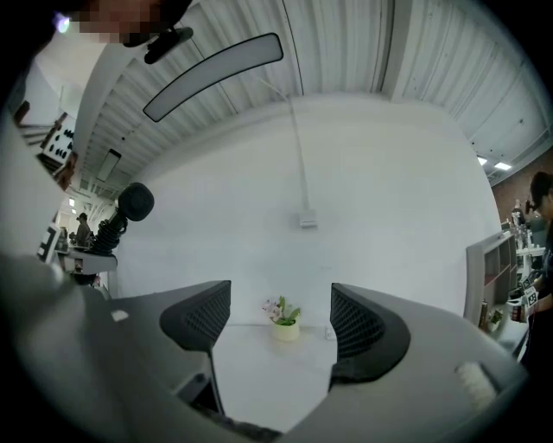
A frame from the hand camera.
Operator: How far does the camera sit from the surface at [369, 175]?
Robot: It's roughly 66.7 cm from the lens.
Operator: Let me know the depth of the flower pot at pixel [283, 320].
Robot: Its depth is about 52.6 cm.
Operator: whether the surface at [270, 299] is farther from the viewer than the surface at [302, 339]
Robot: Yes.
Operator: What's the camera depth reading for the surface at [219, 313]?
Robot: Its depth is about 7.1 cm.
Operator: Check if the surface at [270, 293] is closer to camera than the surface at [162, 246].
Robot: Yes.
